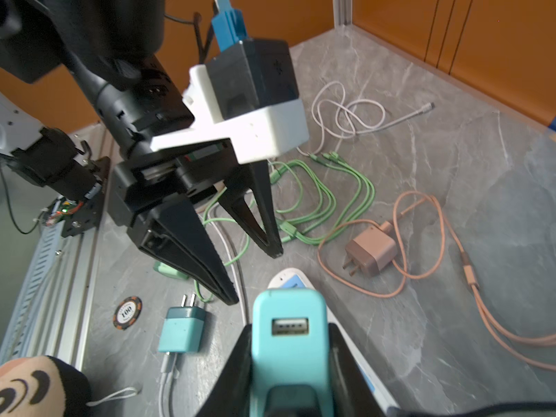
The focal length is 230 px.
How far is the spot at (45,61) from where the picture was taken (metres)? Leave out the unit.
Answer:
0.167
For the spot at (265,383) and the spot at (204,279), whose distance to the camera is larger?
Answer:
spot at (204,279)
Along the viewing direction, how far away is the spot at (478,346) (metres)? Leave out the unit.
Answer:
0.217
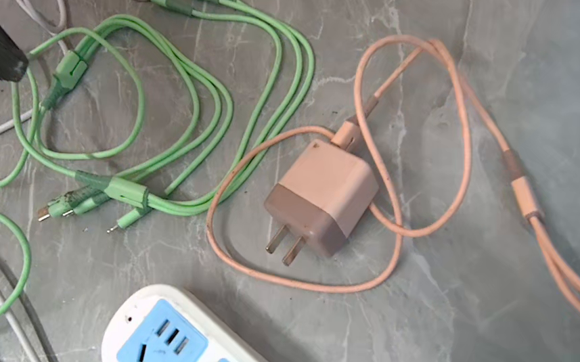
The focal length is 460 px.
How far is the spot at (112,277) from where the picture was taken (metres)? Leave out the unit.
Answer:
0.260
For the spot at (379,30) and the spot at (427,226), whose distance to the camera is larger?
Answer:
spot at (379,30)
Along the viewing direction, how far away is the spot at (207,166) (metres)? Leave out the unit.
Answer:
0.279
